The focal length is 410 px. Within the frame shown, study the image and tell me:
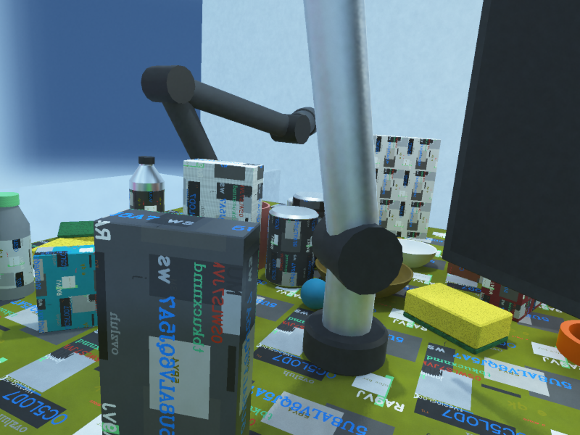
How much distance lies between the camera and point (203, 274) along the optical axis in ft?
0.772

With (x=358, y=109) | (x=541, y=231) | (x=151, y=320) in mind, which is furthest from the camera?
(x=358, y=109)

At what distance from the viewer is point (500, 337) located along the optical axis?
479mm

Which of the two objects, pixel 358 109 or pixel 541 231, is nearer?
pixel 541 231

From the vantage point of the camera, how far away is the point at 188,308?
242mm

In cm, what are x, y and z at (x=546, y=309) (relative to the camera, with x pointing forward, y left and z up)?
(59.0, -36.8, -13.3)

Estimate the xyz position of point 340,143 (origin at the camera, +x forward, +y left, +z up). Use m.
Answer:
(0.359, -0.044, 0.064)

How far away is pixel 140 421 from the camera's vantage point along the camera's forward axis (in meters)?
0.266

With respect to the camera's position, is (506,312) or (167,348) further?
(506,312)

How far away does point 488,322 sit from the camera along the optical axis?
1.498ft

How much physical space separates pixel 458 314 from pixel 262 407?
0.254m

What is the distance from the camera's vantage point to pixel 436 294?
0.523 meters

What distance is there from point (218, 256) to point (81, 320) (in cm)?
30.4

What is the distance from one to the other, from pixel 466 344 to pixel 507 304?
12.9cm

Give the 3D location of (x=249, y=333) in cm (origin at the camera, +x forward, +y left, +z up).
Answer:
(26.3, 2.6, -7.5)

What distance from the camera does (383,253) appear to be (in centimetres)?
38.1

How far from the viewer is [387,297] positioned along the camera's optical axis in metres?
0.594

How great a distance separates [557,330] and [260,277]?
40.9 cm

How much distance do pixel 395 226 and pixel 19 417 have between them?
76.5 cm

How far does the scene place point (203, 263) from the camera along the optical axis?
0.768ft

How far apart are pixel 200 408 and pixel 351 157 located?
9.06 inches

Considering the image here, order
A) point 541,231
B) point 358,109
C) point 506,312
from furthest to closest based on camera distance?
point 506,312 → point 358,109 → point 541,231
